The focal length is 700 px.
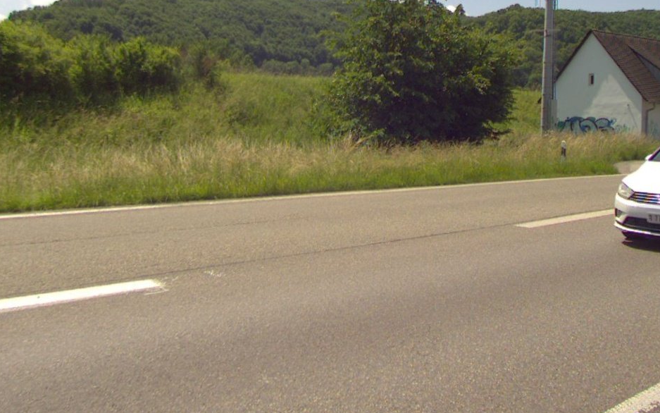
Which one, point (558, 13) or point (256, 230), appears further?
point (558, 13)

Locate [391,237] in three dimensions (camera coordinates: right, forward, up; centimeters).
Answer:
(79, 905, -38)

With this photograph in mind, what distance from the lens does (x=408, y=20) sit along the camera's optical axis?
2711 cm

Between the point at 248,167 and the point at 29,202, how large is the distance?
4.70 m

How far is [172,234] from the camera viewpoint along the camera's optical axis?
9.46m

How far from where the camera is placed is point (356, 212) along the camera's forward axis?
11.7 m

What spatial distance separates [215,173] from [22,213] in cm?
419

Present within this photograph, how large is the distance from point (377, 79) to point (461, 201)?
15.0 m

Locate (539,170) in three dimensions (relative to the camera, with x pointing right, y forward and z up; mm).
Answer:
(6252, 20922, 1035)

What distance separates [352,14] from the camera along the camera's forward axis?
1175 inches

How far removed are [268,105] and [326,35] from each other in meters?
5.87

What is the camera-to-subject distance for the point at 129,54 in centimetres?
3026

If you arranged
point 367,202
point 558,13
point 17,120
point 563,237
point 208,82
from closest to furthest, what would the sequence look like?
1. point 563,237
2. point 367,202
3. point 17,120
4. point 208,82
5. point 558,13

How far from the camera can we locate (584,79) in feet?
138

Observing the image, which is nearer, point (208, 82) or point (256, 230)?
point (256, 230)

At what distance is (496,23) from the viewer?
3297 centimetres

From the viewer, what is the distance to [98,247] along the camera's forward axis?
8.49 meters

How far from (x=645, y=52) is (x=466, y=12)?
54.7ft

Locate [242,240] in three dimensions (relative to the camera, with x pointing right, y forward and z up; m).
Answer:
(-1.10, 8.86, -0.40)

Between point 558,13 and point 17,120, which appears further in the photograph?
point 558,13

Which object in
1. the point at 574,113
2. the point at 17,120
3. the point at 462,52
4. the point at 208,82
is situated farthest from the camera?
the point at 574,113

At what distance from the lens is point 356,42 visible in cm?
2960

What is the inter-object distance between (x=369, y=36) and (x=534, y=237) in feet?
67.9
